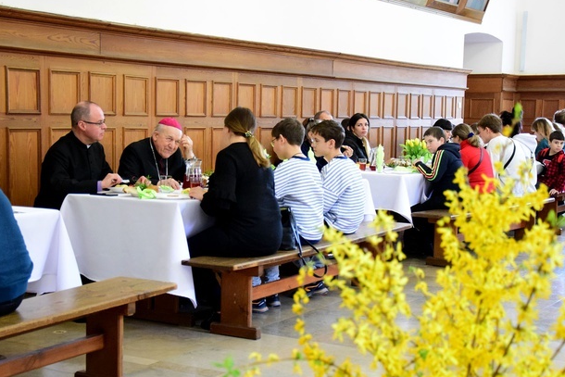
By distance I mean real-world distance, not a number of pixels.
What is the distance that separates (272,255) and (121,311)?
1546 millimetres

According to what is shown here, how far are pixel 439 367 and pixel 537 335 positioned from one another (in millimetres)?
203

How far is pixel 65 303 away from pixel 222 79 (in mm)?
5686

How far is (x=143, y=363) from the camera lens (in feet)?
15.0

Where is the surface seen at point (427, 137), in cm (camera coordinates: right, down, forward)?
(154, -54, 896)

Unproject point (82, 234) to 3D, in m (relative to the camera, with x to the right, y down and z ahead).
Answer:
(-1.31, 0.30, 5.53)

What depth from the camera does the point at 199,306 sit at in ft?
19.2

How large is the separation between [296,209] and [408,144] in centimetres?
417

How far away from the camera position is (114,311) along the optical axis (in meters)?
4.00

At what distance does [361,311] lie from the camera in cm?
144

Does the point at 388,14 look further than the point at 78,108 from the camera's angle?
Yes

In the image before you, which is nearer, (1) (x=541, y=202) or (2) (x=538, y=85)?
(1) (x=541, y=202)

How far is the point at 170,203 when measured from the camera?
5.16m

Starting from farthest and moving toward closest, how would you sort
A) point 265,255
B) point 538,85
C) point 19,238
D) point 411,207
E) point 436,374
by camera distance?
point 538,85
point 411,207
point 265,255
point 19,238
point 436,374

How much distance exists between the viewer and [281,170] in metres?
5.62

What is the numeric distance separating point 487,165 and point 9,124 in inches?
169

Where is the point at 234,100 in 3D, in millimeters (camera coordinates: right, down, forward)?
(-532, -981, 9402)

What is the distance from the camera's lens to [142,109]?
27.1 ft

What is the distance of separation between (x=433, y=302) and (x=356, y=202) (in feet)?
15.5

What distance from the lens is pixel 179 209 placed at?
5178 millimetres

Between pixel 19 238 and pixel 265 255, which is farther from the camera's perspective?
pixel 265 255

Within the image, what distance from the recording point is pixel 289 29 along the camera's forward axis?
10.1 meters

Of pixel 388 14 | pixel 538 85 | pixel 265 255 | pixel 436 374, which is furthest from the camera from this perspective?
pixel 538 85
